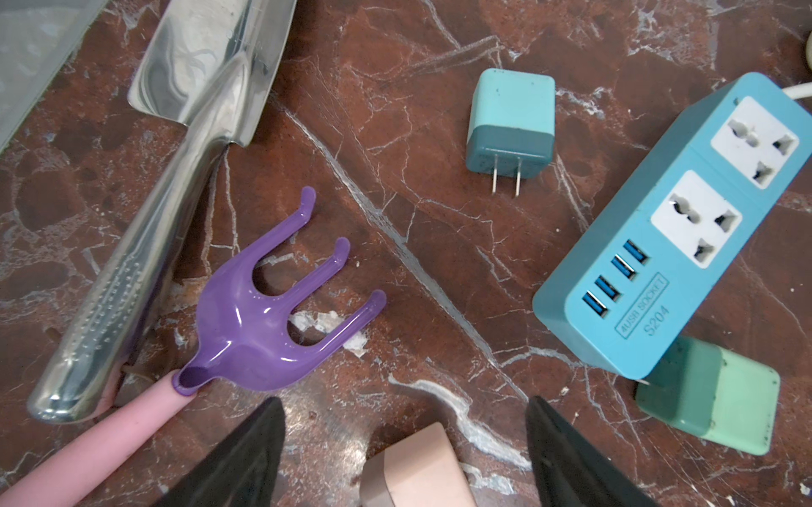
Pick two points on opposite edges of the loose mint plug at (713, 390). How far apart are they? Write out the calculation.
Actual size ≈ 4.1 cm
Edge pixels: (696, 436), (729, 350)
Size in the image = √((729 − 696)² + (436 − 350)²) = 92 px
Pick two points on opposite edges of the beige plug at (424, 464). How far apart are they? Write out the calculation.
Actual size ≈ 4.7 cm
Edge pixels: (365, 464), (459, 464)
Size in the image = 459 − 365 = 94 px
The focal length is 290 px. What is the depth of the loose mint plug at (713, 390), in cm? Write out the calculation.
Distance from the camera = focal length × actual size / size in the image = 290 × 4.1 / 92 = 12.9 cm
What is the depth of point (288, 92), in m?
0.173
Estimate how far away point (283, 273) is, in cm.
16.1
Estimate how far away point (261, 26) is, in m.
0.161
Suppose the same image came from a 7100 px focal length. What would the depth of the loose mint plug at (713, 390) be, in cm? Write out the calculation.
Distance from the camera = focal length × actual size / size in the image = 7100 × 4.1 / 92 = 316.4 cm
